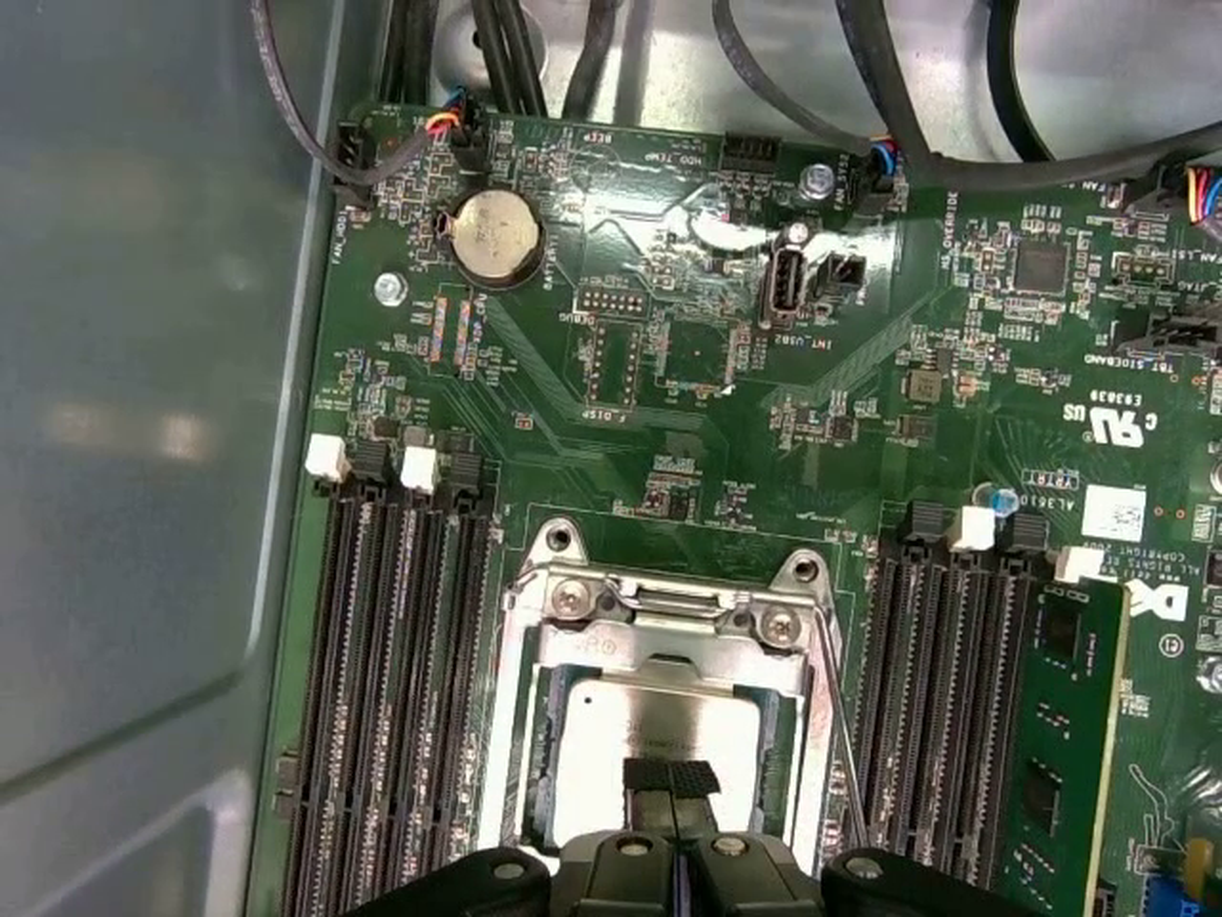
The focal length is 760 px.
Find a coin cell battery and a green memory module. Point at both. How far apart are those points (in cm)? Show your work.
Coin cell battery: at (495, 237), depth ≈ 16.9 cm
Green memory module: at (1058, 746), depth ≈ 14.7 cm
Gap in the image plane ≈ 15.6 cm
Depth gap = 16.9 - 14.7 = 2.2 cm
Distance = √(gap in the image plane² + depth gap²) = √(15.6² + 2.2²) = 15.8 cm
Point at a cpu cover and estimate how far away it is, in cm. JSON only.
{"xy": [659, 648], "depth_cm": 16.5}
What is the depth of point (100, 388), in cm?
11.5
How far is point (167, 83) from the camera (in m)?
0.121
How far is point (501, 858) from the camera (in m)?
0.097
